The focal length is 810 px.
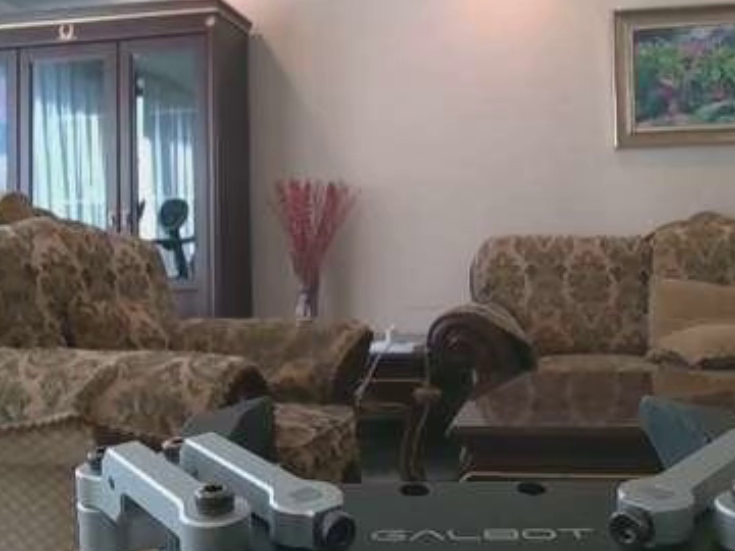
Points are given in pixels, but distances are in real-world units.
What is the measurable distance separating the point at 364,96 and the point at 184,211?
103.3 cm

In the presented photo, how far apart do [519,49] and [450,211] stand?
0.846 m

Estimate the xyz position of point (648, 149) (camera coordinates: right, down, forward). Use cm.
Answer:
(130.9, -58.5, 365.0)

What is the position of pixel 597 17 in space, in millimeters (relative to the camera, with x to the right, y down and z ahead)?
(1092, -1227, 3697)

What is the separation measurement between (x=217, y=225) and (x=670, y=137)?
2128 millimetres

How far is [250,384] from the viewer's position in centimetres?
165.6

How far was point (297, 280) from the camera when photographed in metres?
3.866

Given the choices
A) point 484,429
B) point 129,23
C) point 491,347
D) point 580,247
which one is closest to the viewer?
point 484,429

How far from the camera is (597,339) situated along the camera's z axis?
335.3 centimetres

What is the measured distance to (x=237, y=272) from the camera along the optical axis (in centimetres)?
392.8

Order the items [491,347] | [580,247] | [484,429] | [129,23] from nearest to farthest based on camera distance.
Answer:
[484,429] → [491,347] → [580,247] → [129,23]

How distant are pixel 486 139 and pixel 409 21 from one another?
0.712m

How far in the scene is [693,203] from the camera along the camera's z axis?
360.6 centimetres

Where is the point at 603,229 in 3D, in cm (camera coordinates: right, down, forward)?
(110.4, -21.6, 369.8)

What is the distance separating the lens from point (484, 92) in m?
3.822

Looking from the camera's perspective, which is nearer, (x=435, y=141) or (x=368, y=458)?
(x=368, y=458)

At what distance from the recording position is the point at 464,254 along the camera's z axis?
3.846 meters

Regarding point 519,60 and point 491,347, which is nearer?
point 491,347

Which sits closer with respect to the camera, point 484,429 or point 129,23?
point 484,429

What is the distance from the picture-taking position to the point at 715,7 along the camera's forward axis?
3.542 m

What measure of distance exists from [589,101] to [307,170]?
4.635ft

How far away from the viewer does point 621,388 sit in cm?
208.5

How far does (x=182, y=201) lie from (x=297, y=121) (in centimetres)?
70.8
